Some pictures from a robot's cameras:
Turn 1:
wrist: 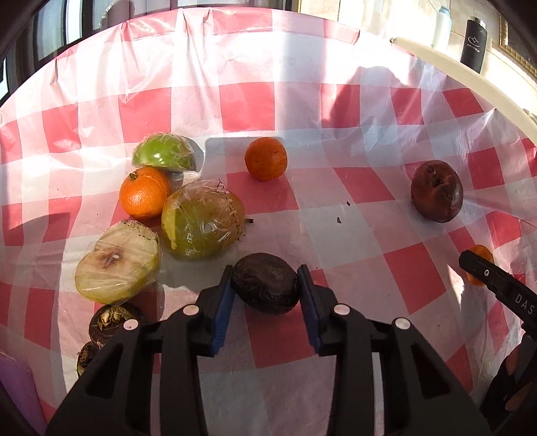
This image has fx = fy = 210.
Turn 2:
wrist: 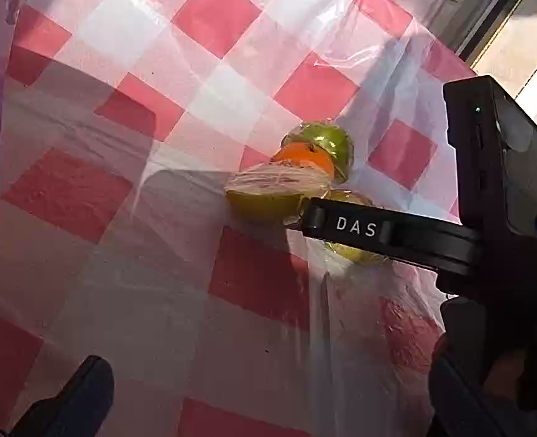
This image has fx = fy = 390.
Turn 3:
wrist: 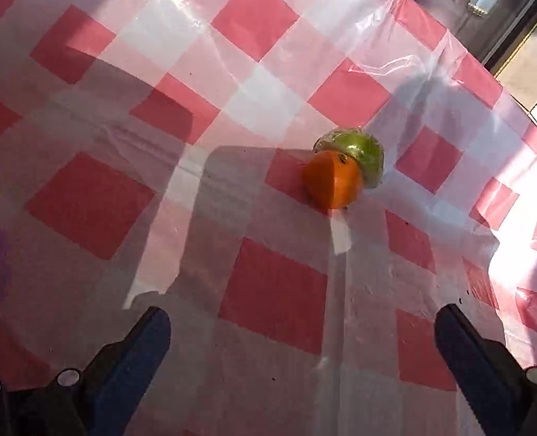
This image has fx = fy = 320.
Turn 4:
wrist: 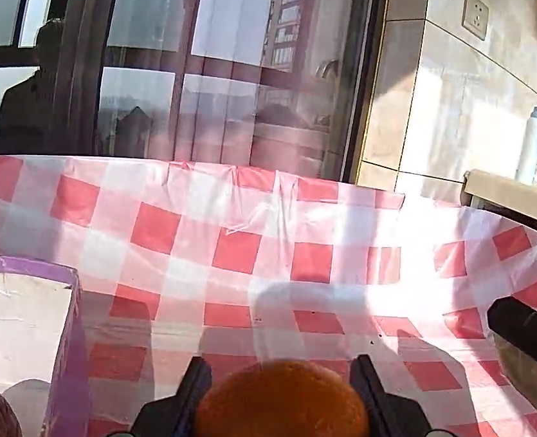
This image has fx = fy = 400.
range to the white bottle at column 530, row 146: 71cm.
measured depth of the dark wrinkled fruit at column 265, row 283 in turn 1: 10cm.
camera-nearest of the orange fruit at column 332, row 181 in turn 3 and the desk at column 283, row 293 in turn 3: The desk.
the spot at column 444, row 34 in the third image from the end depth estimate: 55cm.
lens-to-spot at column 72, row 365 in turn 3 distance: 10cm.
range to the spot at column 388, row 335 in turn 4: 47cm.
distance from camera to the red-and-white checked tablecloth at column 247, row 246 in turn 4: 52cm.
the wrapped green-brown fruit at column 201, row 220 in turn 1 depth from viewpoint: 12cm.
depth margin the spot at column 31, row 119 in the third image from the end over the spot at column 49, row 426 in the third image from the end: 14cm.
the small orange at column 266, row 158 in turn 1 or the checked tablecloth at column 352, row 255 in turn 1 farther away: The small orange.
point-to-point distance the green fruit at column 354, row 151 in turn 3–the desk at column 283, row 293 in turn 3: 12cm.
